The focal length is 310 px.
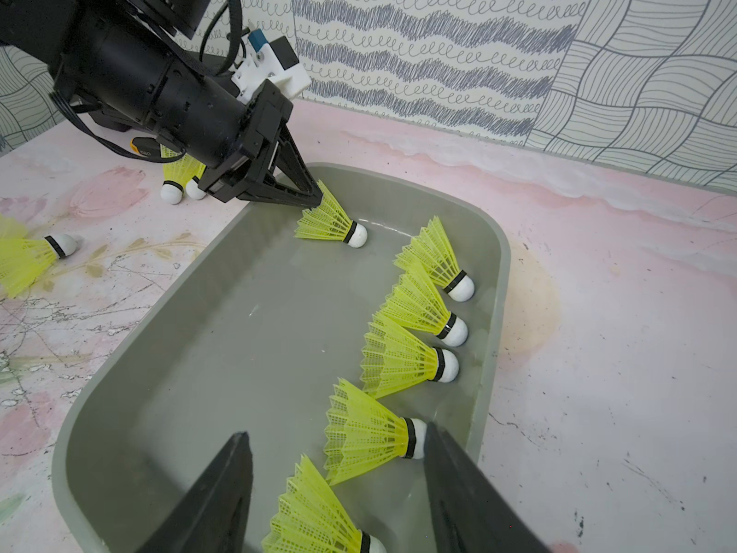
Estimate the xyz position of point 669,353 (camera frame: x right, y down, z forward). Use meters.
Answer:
(0.273, 0.065, 0.316)

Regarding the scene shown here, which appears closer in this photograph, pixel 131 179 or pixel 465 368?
pixel 465 368

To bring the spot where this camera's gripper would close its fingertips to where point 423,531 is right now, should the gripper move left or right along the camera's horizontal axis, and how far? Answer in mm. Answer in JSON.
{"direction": "right", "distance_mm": 45}

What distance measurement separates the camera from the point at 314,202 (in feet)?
0.999

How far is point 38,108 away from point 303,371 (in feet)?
2.296

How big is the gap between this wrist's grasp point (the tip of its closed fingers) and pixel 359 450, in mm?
122

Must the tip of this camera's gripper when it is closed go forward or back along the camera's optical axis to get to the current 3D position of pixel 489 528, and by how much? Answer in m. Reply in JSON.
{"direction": "back", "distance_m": 0.033}

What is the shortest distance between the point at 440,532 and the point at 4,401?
38.5cm

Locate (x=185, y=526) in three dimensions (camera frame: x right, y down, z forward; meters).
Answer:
(-0.036, 0.046, 0.058)

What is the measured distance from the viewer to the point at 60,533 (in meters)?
0.203

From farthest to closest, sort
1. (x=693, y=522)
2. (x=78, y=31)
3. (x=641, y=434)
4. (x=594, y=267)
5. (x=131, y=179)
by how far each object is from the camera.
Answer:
(x=131, y=179) > (x=594, y=267) > (x=641, y=434) > (x=693, y=522) > (x=78, y=31)

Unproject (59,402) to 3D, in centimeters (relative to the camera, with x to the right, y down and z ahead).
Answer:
(-27.7, 10.6, 24.9)

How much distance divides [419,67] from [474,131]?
5.22 inches

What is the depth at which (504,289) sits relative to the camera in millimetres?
268

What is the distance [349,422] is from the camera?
0.664 ft

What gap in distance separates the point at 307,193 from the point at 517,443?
268mm

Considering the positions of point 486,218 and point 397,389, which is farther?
point 486,218

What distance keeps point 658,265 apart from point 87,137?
2.749ft

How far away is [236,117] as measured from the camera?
0.229 m

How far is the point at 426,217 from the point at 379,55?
316mm

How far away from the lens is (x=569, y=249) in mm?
382

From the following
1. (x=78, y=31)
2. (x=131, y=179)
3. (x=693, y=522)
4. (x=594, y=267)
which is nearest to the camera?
(x=78, y=31)

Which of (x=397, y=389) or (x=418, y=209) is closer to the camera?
(x=397, y=389)

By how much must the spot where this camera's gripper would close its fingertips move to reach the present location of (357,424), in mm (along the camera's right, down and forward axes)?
(2, 42, 110)

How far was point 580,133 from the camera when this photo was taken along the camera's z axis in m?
0.489

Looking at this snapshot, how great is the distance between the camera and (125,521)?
7.27 inches

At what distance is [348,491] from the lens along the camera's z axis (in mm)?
231
